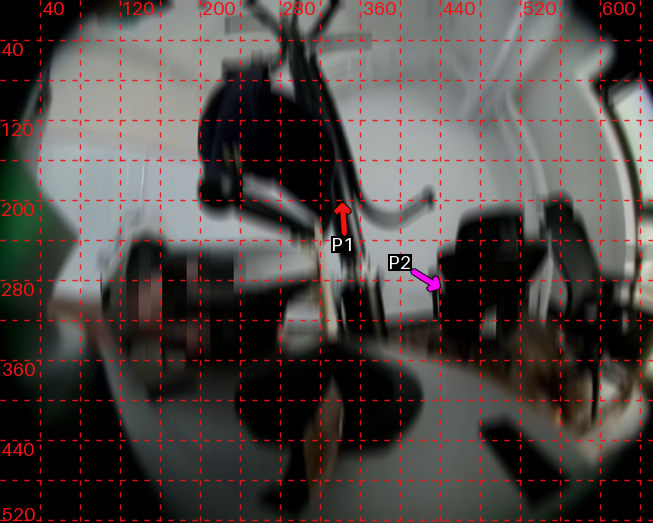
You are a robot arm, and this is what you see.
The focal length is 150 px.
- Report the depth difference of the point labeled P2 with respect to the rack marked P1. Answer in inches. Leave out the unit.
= 29.3
